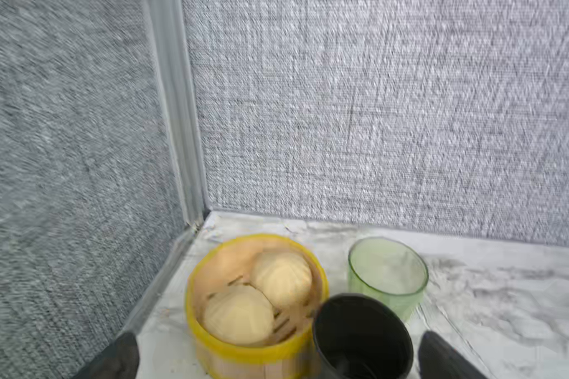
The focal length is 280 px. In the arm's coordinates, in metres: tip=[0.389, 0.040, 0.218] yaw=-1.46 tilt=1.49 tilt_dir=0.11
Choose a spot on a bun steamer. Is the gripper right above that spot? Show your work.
Bun steamer: pixel (252, 361)
Spot straight below the gripper: below the image
Gap right in the image ≈ -0.016 m
Gap up in the image ≈ 0.084 m
Image right, in the arm's axes = (cos(yaw), sin(yaw)) = (cos(-1.46), sin(-1.46)) = (0.111, -0.994)
Image up, in the arm's axes = (-sin(yaw), cos(yaw)) = (0.994, 0.111)
Move = gap right × image right + gap up × image up = -0.016 × (0.111, -0.994) + 0.084 × (0.994, 0.111) = (0.082, 0.025) m
New position = tip + move = (0.389, 0.040) + (0.082, 0.025) = (0.471, 0.065) m
Distance to move = √(0.082² + 0.025²) = 0.086 m
Lined up (within 0.02 m)? 0.086 ≥ 0.02, so no
